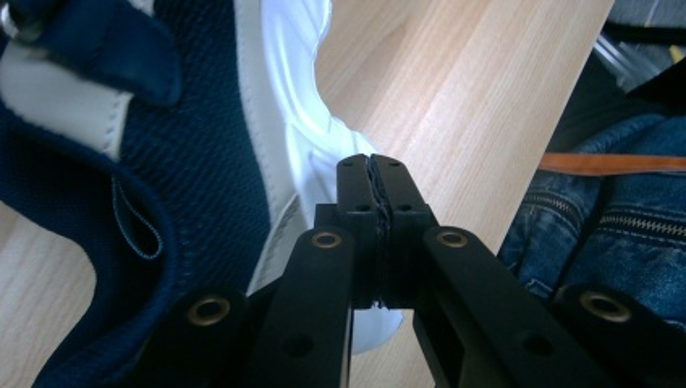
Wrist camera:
(1) Range to the point at (521, 296)?
Solution: 60 millimetres.
(2) Range to the point at (457, 251)?
Solution: 74 millimetres.
(3) Range to the point at (405, 238)?
Solution: 86 millimetres.
(4) Range to the point at (614, 222)?
Solution: 222 millimetres.
